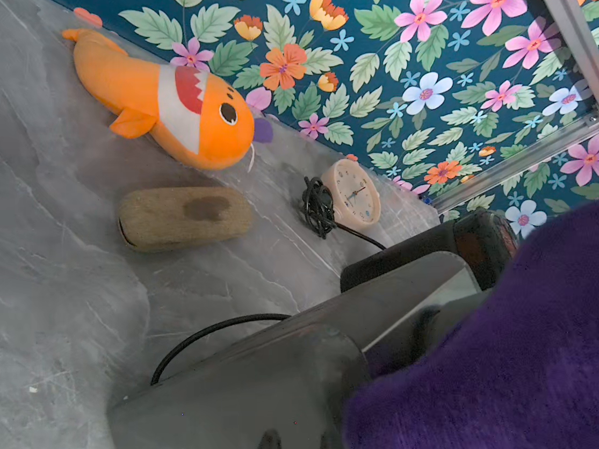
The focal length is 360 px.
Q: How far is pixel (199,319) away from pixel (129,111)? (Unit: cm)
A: 22.0
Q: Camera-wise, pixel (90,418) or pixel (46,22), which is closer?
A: pixel (90,418)
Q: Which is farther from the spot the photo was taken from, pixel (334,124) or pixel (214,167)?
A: pixel (334,124)
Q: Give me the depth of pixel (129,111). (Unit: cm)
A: 38.9
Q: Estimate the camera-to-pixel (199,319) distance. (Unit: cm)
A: 39.4
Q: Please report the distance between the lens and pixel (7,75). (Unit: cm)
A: 37.1
